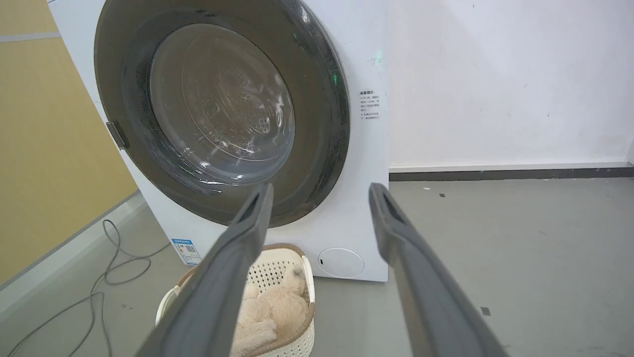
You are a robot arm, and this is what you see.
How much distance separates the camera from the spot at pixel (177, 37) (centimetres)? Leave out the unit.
41.1

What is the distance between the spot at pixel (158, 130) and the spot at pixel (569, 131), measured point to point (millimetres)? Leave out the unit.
1257

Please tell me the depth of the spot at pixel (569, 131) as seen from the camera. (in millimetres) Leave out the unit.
800

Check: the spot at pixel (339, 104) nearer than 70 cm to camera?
Yes

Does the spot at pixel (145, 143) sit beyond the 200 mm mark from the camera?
Yes

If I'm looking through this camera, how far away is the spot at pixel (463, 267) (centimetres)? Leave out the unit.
64.3

